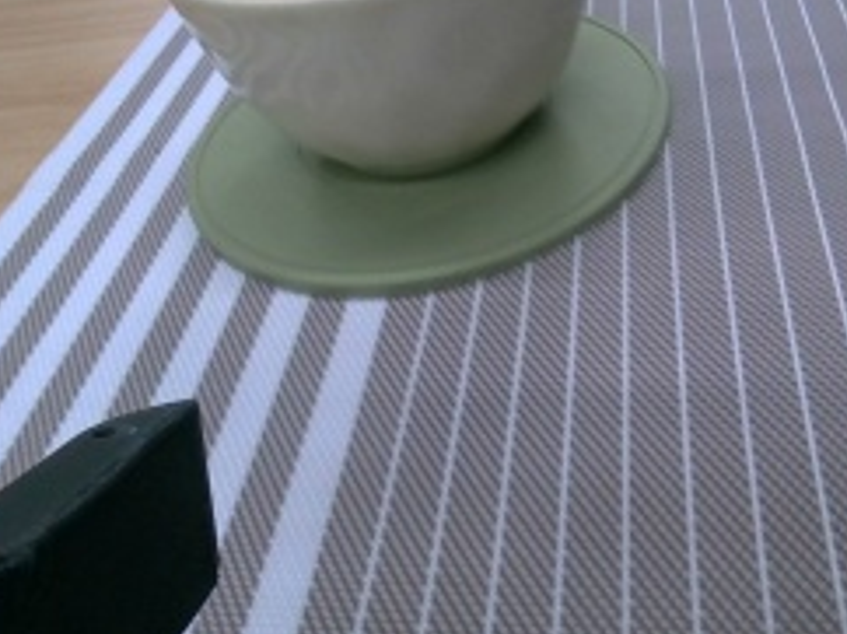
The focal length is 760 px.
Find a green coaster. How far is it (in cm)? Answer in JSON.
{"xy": [334, 229], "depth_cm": 22.0}
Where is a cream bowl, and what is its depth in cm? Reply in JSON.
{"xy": [393, 54], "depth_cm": 17.7}
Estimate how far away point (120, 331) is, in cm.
21.3
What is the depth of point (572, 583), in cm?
14.6
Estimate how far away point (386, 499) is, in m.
0.164
